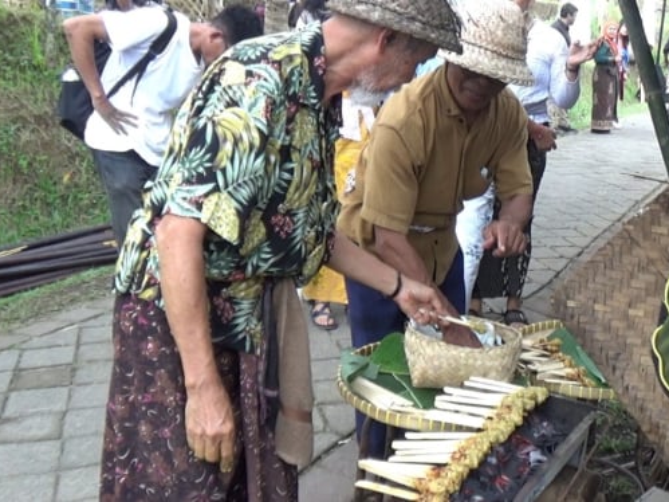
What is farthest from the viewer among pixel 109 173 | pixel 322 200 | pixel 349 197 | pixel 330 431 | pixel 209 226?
pixel 109 173

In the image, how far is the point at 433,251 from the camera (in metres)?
2.83

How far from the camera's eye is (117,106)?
416 cm

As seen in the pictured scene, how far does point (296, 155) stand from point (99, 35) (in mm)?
2695

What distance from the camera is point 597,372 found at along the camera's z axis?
7.27 ft

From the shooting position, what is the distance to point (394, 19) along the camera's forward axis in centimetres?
178

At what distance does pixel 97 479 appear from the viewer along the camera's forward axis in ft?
10.2

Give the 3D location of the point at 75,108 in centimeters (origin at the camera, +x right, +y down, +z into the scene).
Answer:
(-143, -79, 438)

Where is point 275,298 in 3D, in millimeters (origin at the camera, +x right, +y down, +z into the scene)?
(-146, 118, 1951)

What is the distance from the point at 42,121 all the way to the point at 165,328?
6.24 meters

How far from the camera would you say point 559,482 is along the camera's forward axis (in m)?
1.97

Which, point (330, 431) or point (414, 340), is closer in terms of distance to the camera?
point (414, 340)

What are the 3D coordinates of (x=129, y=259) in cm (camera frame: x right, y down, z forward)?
(-48, 2, 187)

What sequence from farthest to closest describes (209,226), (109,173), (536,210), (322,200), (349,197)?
(536,210)
(109,173)
(349,197)
(322,200)
(209,226)

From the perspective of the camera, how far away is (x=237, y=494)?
2.06 m

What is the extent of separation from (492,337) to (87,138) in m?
2.78

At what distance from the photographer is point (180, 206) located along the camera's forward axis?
1.63m

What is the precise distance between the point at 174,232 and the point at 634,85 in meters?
20.3

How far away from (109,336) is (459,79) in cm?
279

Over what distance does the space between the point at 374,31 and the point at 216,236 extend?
0.60 metres

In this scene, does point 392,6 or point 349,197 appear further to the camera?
point 349,197

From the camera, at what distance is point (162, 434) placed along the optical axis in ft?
6.19
